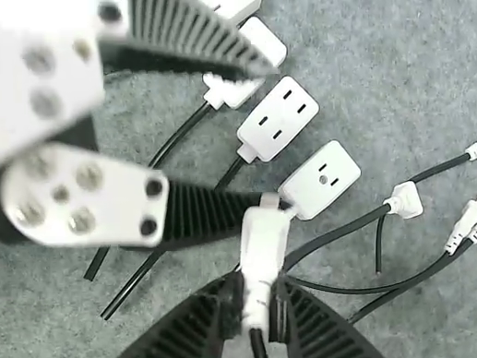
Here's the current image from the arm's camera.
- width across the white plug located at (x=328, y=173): 3 centimetres.
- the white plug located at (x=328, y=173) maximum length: 5 centimetres.
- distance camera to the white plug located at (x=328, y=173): 26 centimetres.
